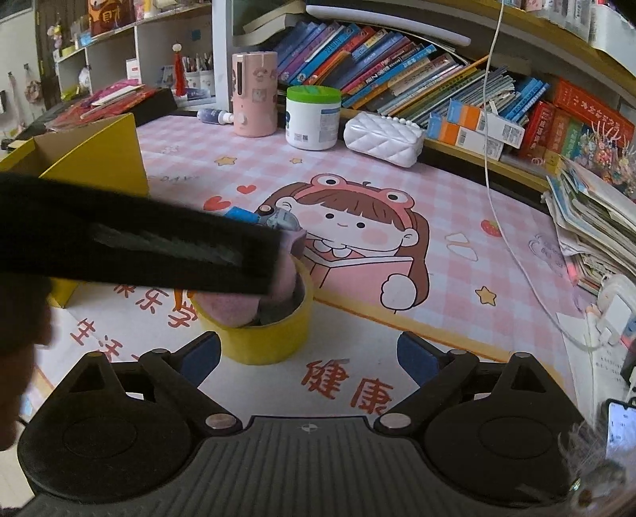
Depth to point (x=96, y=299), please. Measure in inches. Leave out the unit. 9.1
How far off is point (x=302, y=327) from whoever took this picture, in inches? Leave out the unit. 7.9
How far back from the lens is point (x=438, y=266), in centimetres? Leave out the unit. 28.8
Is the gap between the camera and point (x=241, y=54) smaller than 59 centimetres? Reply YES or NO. YES.
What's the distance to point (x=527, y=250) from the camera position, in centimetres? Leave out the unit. 31.8
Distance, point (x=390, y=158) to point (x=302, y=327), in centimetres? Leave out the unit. 34.3
